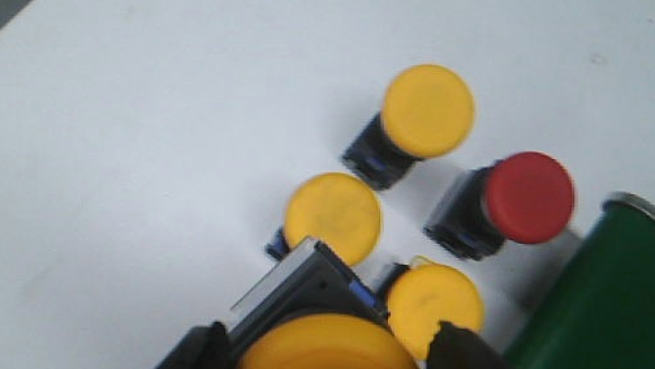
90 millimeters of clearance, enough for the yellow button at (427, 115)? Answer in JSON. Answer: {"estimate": true}
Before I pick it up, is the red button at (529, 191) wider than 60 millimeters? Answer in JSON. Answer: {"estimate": false}
